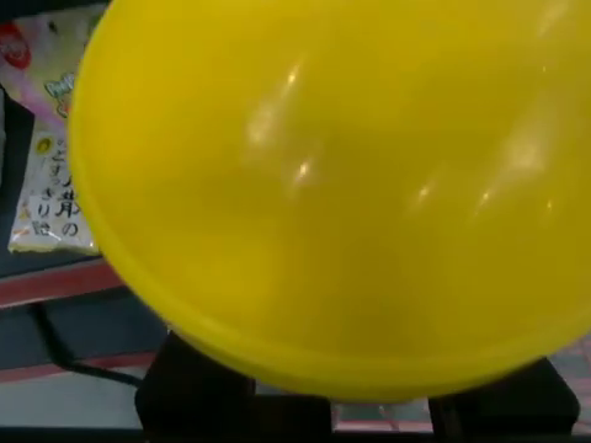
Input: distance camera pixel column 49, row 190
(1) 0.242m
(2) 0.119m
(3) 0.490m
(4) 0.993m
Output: (3) 0.490m
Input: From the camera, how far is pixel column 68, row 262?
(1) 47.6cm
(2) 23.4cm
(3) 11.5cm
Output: (1) 47.6cm
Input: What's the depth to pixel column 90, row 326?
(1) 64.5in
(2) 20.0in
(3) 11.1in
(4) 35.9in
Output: (4) 35.9in
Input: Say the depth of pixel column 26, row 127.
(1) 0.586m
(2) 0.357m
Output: (1) 0.586m
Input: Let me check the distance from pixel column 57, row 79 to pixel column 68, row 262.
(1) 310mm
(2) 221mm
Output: (2) 221mm
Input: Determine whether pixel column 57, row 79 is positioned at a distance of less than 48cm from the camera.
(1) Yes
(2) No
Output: (1) Yes
